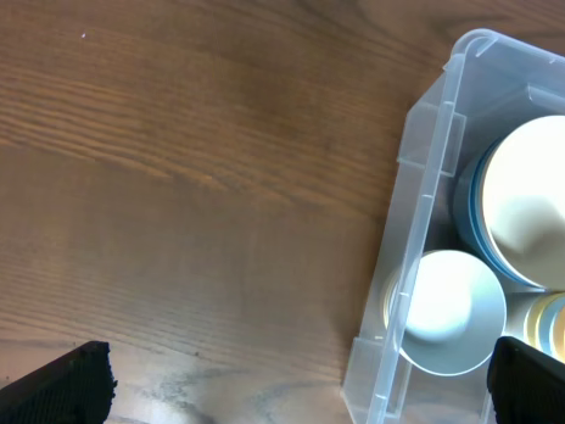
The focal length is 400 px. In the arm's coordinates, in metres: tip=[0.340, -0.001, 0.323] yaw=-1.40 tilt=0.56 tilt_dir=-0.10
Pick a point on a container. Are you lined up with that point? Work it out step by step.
Container: pixel (507, 83)
Spot straight below the gripper: (238, 276)
Gap right in the image ≈ 0.257 m
Gap up in the image ≈ 0.194 m
Image right, in the arm's axes = (cos(yaw), sin(yaw)) = (cos(-1.40), sin(-1.40)) = (0.170, -0.985)
Image up, in the arm's axes = (-sin(yaw), cos(yaw)) = (0.985, 0.170)
Move = gap right × image right + gap up × image up = 0.257 × (0.170, -0.985) + 0.194 × (0.985, 0.170) = (0.235, -0.220) m
Target = tip + move = (0.340, -0.001) + (0.235, -0.220) = (0.575, -0.221) m
Length of the move = √(0.235² + (-0.220)²) = 0.322 m
Lined up (within 0.02 m)? 0.322 ≥ 0.02, so no
